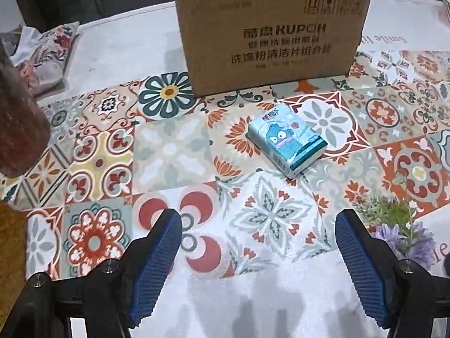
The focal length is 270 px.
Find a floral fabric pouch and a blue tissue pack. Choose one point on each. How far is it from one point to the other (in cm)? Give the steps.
Floral fabric pouch: at (42, 56), depth ≈ 34.3 cm
Blue tissue pack: at (287, 138), depth ≈ 27.3 cm
Offset across the image ≈ 43.7 cm
Depth offset = 34.3 − 27.3 = 7.0 cm
Distance = √(offset across the image² + depth offset²) = √(43.7² + 7.0²) = 44.3 cm
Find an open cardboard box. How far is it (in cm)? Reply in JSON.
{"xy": [268, 21], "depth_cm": 27.7}
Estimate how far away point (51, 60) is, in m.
0.35
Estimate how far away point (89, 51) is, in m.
0.44
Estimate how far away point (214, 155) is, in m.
0.29
